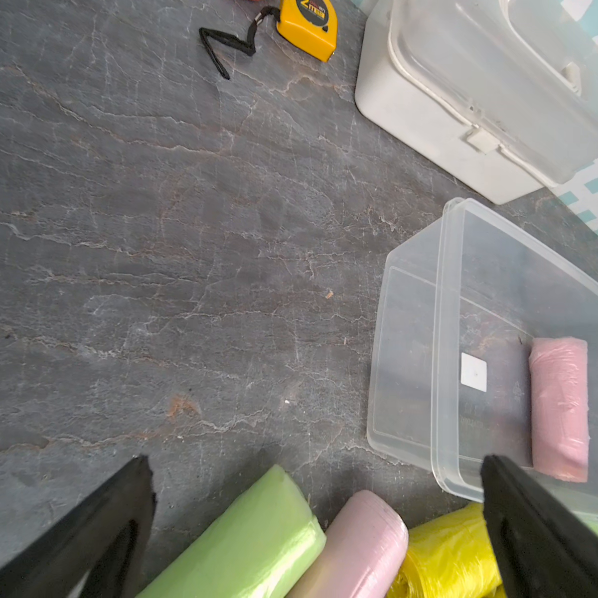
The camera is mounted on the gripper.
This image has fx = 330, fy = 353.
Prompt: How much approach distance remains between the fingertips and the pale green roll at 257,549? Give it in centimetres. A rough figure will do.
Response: The axial distance from the jaws to the pale green roll at 257,549 is 4 cm.

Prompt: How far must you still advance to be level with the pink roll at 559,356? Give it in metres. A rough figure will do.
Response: Projected onto the approach axis, the distance from the fingertips to the pink roll at 559,356 comes to 0.24 m.

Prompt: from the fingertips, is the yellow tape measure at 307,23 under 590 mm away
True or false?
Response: True

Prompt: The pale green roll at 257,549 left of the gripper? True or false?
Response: True

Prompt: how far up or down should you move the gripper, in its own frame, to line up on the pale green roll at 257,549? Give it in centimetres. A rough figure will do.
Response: The gripper's vertical error to the pale green roll at 257,549, expressed in its own frame, is 12 cm down.

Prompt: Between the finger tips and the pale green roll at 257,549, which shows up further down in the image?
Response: The pale green roll at 257,549 is further down in the image.

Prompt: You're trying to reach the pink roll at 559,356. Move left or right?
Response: The side of the gripper that the pink roll at 559,356 is on is the right.

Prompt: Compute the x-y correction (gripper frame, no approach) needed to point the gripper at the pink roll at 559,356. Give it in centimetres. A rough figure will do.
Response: To center the pink roll at 559,356 on the tool axis, the gripper moves 27 cm right and 14 cm down.

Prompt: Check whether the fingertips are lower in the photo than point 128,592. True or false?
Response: False.

